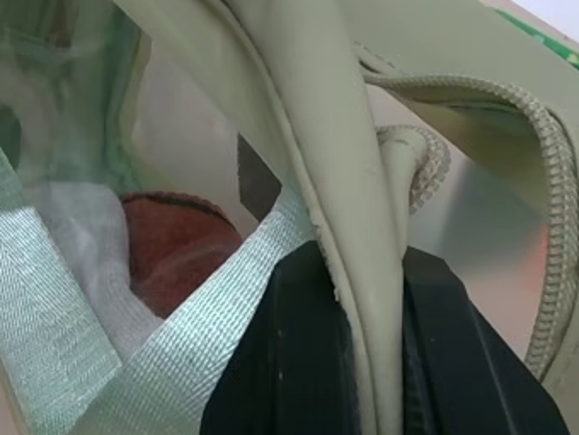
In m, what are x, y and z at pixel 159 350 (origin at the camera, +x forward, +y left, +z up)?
(0.110, 0.021, -0.022)

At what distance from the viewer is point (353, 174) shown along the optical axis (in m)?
0.08

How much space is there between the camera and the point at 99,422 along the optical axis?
128 mm

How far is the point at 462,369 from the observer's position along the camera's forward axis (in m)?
0.07

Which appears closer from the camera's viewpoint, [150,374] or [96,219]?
[150,374]

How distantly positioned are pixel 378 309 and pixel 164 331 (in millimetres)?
50

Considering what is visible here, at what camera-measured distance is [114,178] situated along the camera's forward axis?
246mm

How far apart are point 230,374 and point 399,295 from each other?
20 millimetres

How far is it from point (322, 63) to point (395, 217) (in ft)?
0.09

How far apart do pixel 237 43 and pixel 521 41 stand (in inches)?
2.57

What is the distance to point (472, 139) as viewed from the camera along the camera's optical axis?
127 millimetres

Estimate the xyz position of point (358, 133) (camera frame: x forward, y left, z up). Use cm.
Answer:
(8.5, -0.9, 1.1)

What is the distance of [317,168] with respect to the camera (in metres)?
0.08

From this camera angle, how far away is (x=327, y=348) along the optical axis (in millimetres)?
65

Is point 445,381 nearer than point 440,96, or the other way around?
point 445,381

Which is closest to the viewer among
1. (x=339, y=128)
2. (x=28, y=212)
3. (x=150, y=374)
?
(x=339, y=128)

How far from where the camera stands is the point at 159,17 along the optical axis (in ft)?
0.40

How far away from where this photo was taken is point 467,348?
67mm

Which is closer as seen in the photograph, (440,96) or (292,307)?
(292,307)

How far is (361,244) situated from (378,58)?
0.06 meters

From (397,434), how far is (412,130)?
48 mm

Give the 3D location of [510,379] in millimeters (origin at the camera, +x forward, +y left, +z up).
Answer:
(65, -21, -16)

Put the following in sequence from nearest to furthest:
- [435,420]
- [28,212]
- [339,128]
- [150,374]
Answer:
[435,420], [339,128], [150,374], [28,212]
